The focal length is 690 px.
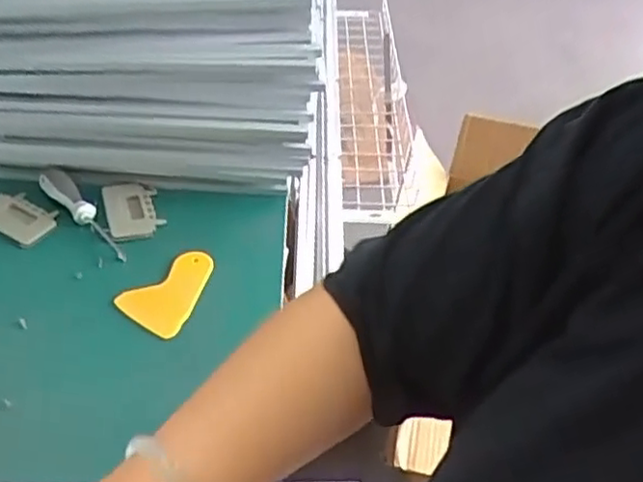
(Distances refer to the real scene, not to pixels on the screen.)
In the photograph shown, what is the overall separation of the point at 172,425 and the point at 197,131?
0.37 metres

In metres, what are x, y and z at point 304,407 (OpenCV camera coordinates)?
(-0.011, 0.100, 0.413)

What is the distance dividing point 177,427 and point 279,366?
0.226ft

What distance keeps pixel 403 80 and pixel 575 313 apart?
3.372 feet

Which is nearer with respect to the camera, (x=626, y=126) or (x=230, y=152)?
(x=626, y=126)

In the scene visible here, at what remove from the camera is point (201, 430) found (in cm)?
38.9

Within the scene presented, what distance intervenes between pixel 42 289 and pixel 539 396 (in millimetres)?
487

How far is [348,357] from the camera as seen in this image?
0.42 meters

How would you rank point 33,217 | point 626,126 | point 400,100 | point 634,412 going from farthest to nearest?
point 400,100 → point 33,217 → point 626,126 → point 634,412

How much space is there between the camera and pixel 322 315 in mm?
427

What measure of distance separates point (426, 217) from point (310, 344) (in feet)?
0.34

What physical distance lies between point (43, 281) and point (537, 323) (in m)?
0.48

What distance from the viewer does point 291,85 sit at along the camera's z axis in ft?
2.17

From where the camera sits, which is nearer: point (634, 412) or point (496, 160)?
point (634, 412)

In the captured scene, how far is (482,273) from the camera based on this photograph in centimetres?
32.8

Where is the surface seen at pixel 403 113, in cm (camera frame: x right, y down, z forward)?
(15.0, -23.5, 127.2)

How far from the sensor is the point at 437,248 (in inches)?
14.35

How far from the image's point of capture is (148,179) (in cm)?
73.1

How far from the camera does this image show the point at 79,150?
711 millimetres

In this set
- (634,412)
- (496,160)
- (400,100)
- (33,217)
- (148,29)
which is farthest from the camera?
(496,160)

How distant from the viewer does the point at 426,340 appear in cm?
36.9

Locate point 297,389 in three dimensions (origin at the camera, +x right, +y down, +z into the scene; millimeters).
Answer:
(-15, 89, 410)

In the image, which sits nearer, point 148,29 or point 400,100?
point 148,29
